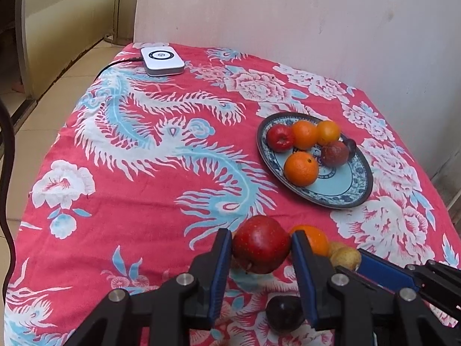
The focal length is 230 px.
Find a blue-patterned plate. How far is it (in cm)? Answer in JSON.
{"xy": [347, 188], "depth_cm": 24.7}
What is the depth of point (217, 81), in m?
0.32
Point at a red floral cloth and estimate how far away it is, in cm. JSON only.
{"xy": [126, 161], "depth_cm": 18.7}
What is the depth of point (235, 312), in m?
0.13
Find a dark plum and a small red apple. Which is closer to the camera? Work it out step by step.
Dark plum: pixel (284, 313), depth ≈ 12.4 cm
Small red apple: pixel (280, 137), depth ≈ 23.2 cm
Comparison: 12.4 < 23.2
Closer: dark plum
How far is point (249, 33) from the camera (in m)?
0.39
